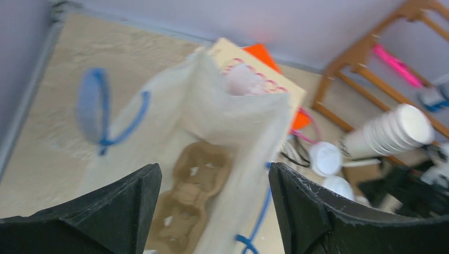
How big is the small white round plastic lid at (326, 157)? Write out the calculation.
Physical size ≈ 8.5 cm
Endpoints: (326, 142), (326, 176)
Apparent size = 176 - 142 = 34 px
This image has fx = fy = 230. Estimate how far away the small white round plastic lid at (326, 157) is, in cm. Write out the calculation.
Depth = focal length * physical size / apparent size = 230 * 8.5 / 34 = 57.5 cm
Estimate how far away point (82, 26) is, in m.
0.516
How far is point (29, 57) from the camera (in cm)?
46.7
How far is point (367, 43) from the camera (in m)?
0.560
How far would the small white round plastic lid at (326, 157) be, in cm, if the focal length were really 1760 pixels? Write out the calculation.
Depth = focal length * physical size / apparent size = 1760 * 8.5 / 34 = 440.0 cm
